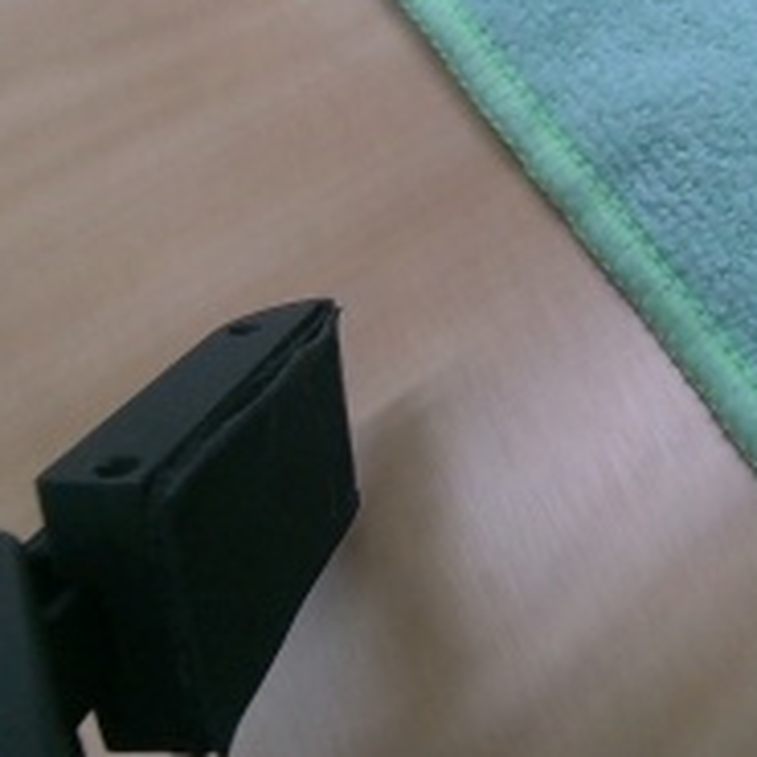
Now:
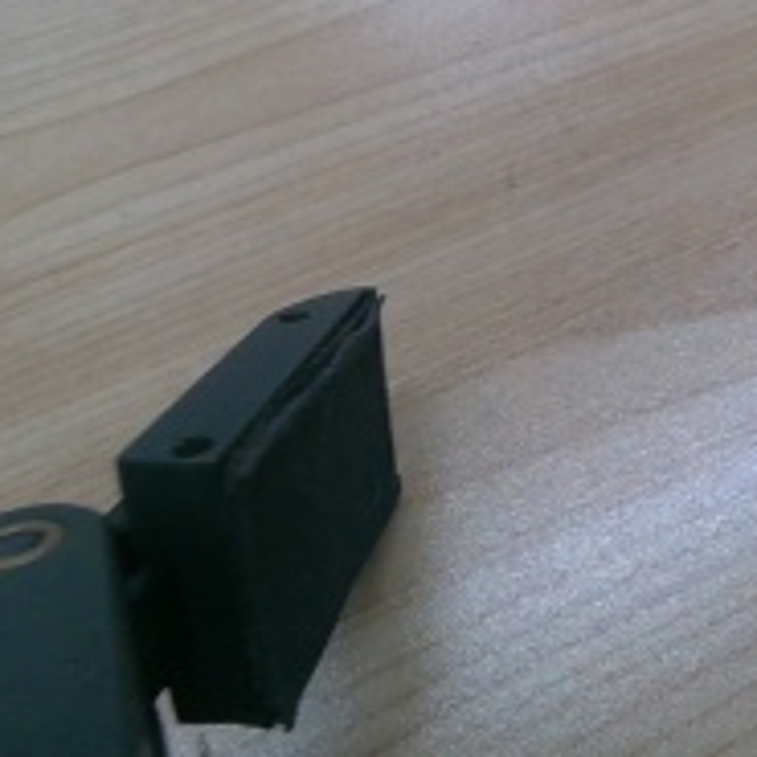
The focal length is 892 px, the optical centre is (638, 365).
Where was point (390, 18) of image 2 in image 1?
out of view
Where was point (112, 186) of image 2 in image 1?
out of view
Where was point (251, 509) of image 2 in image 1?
on the gripper
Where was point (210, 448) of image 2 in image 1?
on the gripper
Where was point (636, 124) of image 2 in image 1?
out of view
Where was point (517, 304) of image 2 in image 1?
out of view
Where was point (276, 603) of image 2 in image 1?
on the gripper
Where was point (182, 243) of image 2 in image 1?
out of view
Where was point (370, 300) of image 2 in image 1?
on the gripper
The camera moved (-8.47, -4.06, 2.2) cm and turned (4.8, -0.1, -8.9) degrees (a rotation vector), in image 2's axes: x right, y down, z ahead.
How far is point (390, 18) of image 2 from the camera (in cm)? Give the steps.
In image 1: out of view, so can't triangulate
Estimated depth ≈ 13.5 cm
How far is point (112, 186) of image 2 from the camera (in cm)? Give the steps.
In image 1: out of view, so can't triangulate
Estimated depth ≈ 12.1 cm
